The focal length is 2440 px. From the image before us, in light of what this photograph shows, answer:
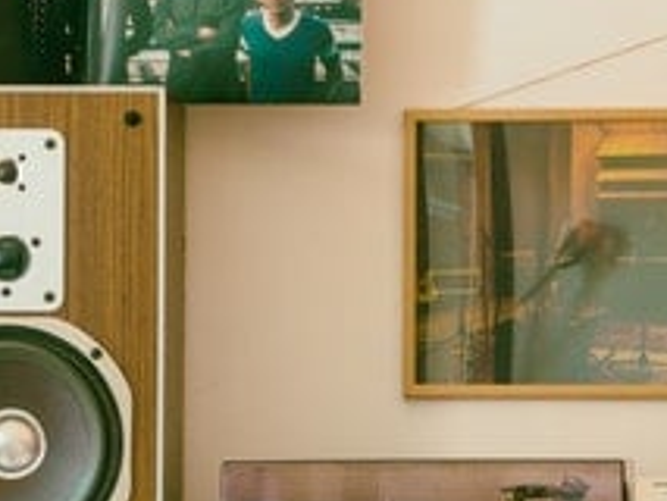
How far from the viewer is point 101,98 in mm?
2541

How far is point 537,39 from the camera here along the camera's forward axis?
2.84 metres

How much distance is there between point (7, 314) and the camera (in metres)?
2.53

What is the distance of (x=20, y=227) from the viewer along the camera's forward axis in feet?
8.29

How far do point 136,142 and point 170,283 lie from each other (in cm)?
27

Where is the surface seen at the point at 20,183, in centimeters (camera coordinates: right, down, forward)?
(-32, -7, 253)

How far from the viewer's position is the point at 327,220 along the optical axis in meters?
2.86

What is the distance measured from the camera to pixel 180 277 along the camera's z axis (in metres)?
2.83

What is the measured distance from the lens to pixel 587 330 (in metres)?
2.82

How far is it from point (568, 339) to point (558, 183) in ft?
0.60

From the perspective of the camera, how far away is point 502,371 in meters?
2.82

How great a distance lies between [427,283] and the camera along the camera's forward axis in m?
2.84

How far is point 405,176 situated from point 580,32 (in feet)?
0.87

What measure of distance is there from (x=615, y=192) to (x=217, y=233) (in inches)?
18.4

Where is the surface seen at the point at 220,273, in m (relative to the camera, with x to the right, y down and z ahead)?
(-0.13, 0.03, 2.86)

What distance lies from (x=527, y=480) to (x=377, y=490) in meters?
0.16

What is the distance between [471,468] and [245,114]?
56 centimetres

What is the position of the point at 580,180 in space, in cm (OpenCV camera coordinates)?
(29, -8, 282)
